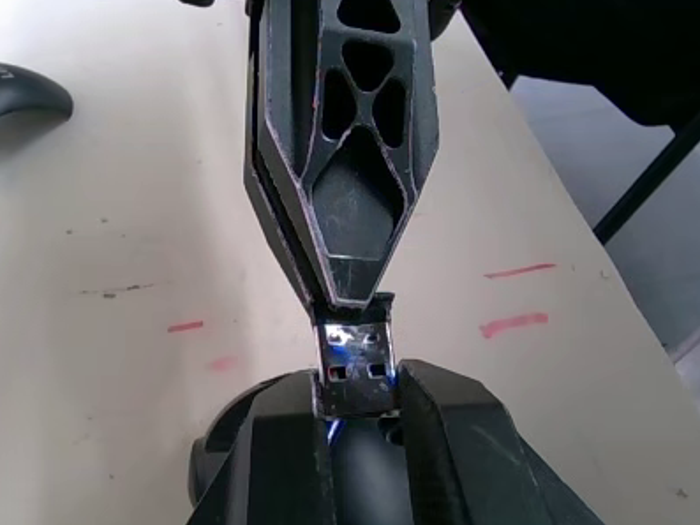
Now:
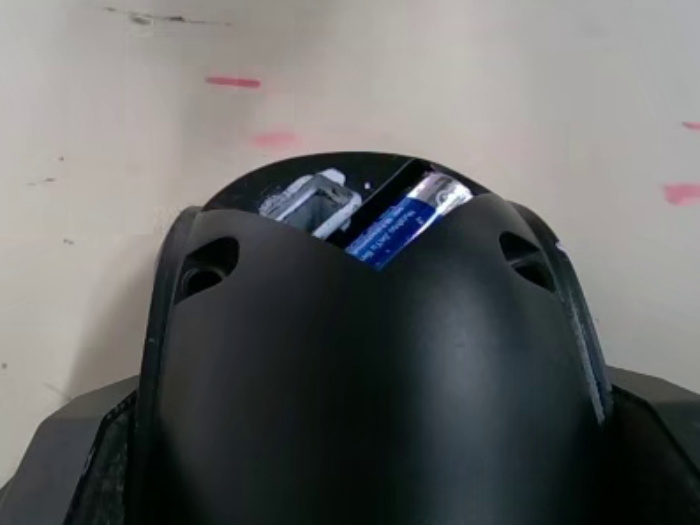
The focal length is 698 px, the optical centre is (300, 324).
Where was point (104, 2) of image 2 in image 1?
[80, 288]
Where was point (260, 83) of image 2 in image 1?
[203, 323]
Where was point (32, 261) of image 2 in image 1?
[93, 497]
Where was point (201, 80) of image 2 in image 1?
[165, 331]
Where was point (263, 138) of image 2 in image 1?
[216, 365]
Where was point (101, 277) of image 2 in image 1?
[140, 495]
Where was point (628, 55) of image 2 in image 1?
[440, 232]
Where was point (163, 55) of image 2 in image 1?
[132, 319]
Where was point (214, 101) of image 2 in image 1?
[176, 345]
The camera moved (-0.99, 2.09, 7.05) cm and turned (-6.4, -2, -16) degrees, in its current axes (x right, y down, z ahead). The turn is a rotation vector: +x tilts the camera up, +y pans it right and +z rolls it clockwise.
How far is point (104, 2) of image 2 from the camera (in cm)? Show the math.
Same point in image 1: (80, 288)
Lens distortion: small
Corrected for the turn = (80, 288) rotated by (6.4, 2, 16) degrees = (132, 154)
Disparity in y = 154 - 2 = 152 px
Pixels from centre = 154 - 324 = -170 px
Depth = (focal length · move down - pixels from centre · move ahead) / disparity = (698 · 2.09 - (-170) · 7.05) / 152 = (1458.82 - (-1198.5)) / 152 = 2657.32 / 152 = 17.5 cm
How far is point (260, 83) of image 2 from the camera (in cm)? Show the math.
Same point in image 1: (203, 323)
Lens distortion: small
Corrected for the turn = (203, 323) rotated by (6.4, 2, 16) degrees = (242, 222)
Disparity in y = 222 - 83 = 139 px
Pixels from centre = 222 - 324 = -102 px
Depth = (focal length · move down - pixels from centre · move ahead) / disparity = (698 · 2.09 - (-102) · 7.05) / 139 = (1458.82 - (-719.1)) / 139 = 2177.92 / 139 = 15.7 cm
